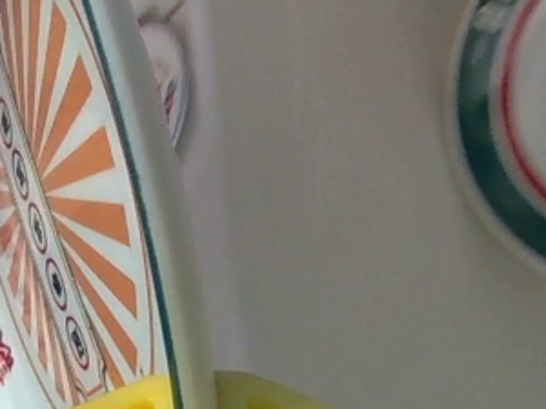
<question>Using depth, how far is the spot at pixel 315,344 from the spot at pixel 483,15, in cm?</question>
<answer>approx. 18.1 cm</answer>
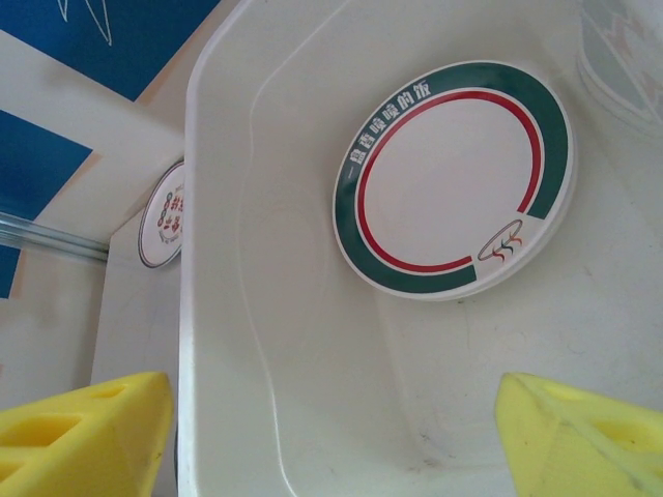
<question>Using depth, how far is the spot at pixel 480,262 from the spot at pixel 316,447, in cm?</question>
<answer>approx. 14.8 cm</answer>
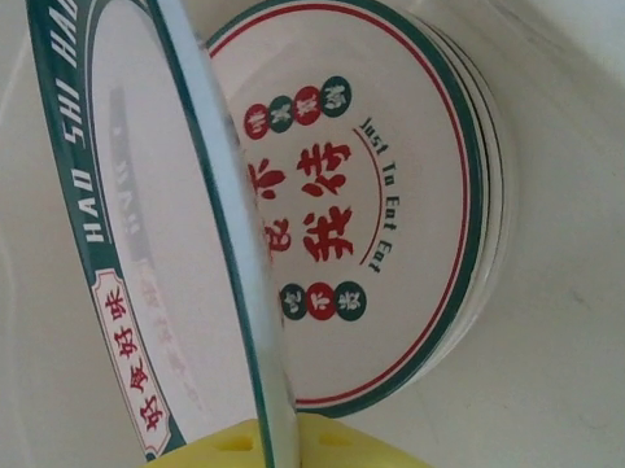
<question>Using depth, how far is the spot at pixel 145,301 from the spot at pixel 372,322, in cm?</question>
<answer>approx. 8.9 cm</answer>
